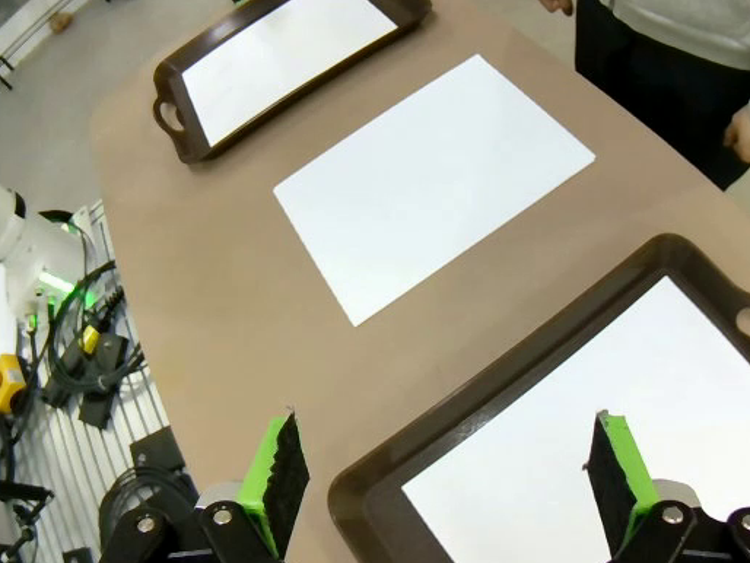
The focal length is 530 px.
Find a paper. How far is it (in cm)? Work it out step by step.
Location: (466, 153)
Edges: (314, 257), (535, 105)
Size in pixels = √((535 − 314)² + (257 − 105)²) = 268 px
Physical size ≈ 29.4 cm
Distance = focal length × physical size ÷ size in pixels = 530 × 29.4 ÷ 268 = 58.1 cm
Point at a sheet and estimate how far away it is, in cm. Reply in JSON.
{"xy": [330, 22], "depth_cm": 70.0}
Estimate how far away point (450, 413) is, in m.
0.427
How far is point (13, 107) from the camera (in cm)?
261.3
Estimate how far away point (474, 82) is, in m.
0.597
